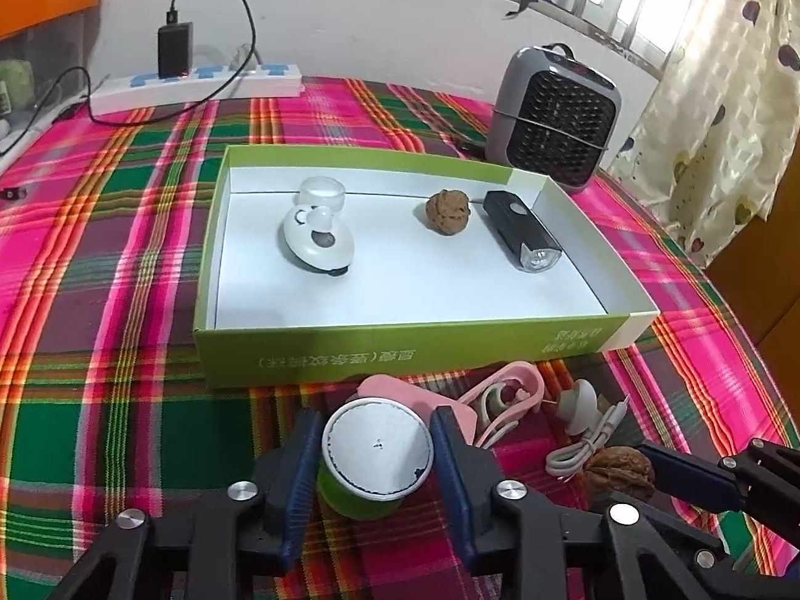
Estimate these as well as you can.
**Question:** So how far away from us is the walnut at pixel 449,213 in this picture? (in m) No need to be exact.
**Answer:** 0.22

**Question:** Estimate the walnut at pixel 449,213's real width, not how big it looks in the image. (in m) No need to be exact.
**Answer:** 0.03

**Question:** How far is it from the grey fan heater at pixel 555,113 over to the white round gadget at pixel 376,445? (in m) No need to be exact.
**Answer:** 0.31

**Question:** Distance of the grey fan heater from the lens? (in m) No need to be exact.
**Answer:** 0.27

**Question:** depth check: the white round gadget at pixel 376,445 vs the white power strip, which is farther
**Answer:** white power strip

